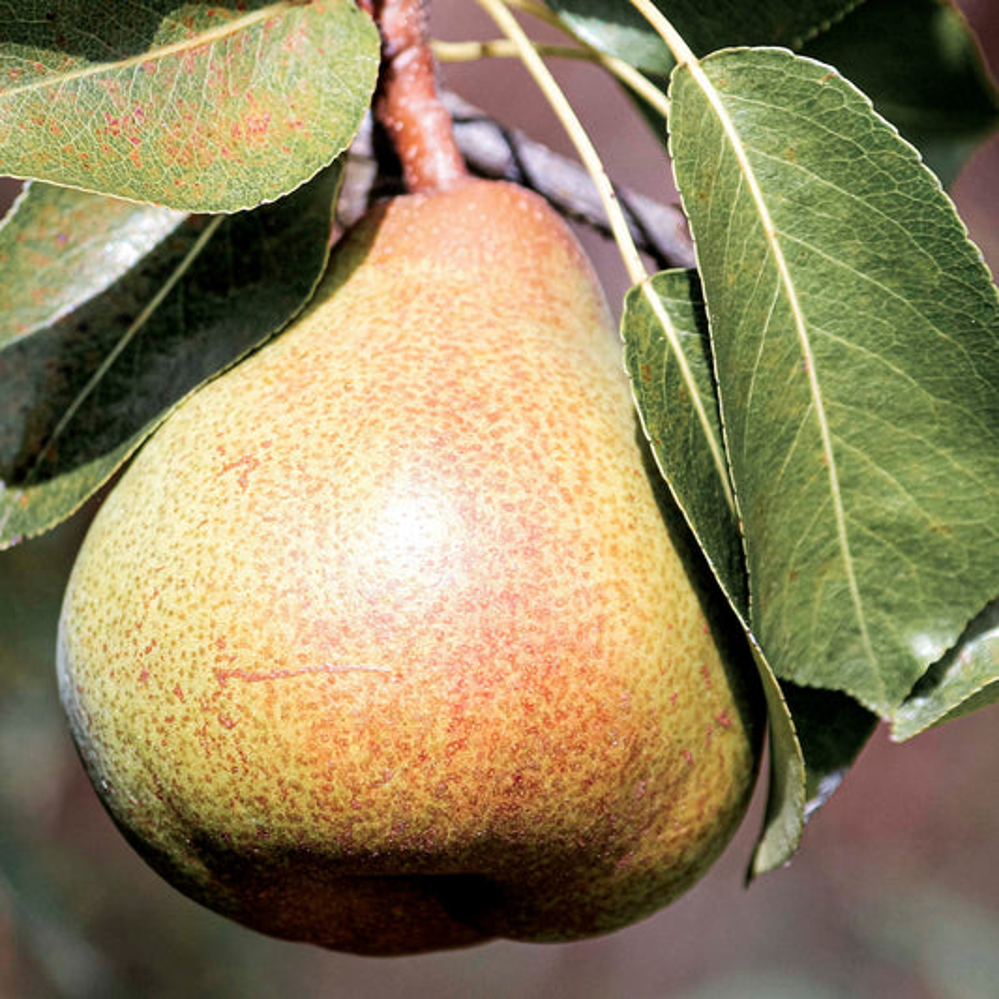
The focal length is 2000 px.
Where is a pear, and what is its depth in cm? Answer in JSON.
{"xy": [413, 613], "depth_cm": 20.6}
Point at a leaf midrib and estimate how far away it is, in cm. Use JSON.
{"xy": [801, 336], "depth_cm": 21.5}
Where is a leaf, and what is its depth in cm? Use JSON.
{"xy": [705, 501], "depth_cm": 21.8}
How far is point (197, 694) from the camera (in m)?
0.211
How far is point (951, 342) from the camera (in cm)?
21.3
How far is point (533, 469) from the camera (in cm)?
21.4
